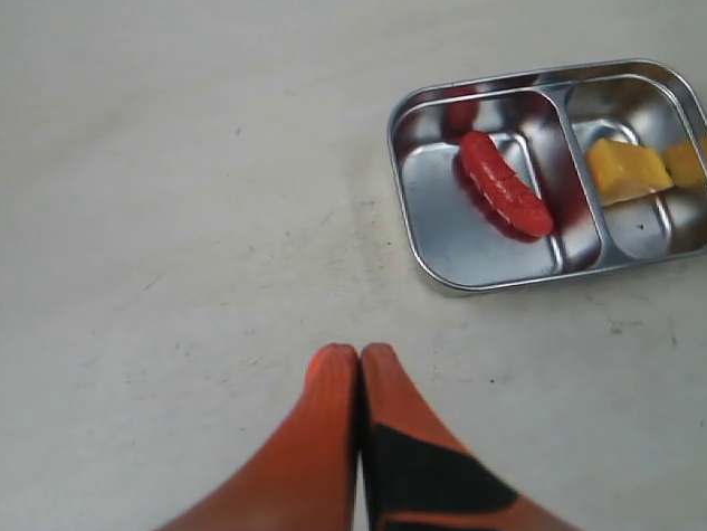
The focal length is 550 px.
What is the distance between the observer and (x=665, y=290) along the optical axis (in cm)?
40.4

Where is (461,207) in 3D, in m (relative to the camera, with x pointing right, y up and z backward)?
(0.083, 0.045, -0.421)

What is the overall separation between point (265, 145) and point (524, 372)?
25.7 cm

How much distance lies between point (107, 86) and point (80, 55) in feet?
0.133

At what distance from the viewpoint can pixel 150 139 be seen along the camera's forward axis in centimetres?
43.3

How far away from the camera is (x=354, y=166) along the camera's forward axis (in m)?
0.429

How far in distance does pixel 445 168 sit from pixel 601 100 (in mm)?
131

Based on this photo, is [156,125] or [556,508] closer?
[556,508]

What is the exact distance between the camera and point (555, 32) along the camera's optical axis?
475 mm

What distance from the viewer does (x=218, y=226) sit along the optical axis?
41.1 centimetres

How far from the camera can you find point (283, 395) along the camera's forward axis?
1.228ft

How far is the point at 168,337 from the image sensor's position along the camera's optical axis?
1.263 ft

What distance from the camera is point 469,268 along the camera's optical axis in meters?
0.405

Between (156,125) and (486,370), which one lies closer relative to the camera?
(486,370)

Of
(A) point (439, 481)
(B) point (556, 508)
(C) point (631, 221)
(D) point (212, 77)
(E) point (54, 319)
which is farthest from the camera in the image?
(D) point (212, 77)

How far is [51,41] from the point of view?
1.508 feet

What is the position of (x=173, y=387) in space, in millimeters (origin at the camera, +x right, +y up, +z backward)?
(-121, -81, -375)

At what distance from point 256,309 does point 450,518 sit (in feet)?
1.116

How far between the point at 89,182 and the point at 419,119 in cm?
25.4

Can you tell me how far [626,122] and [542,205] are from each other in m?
0.113

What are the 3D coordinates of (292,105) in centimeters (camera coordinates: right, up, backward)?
(-5.0, 13.1, -44.6)

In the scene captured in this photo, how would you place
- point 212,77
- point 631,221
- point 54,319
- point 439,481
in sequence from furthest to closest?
point 212,77 → point 631,221 → point 54,319 → point 439,481

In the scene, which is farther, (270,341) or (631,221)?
(631,221)
